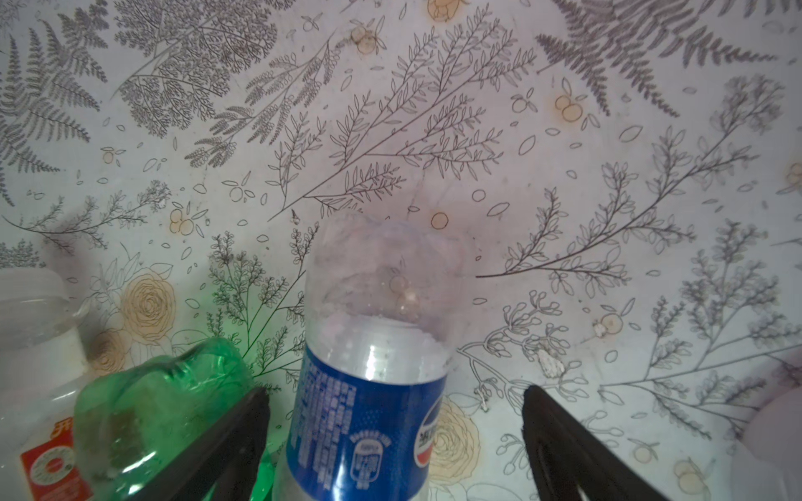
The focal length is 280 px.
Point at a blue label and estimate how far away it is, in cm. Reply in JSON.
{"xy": [360, 441], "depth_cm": 8.5}
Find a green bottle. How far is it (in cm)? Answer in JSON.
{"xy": [146, 409], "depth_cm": 11.1}
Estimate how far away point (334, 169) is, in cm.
15.3
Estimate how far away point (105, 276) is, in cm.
17.6
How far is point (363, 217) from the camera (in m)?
0.15
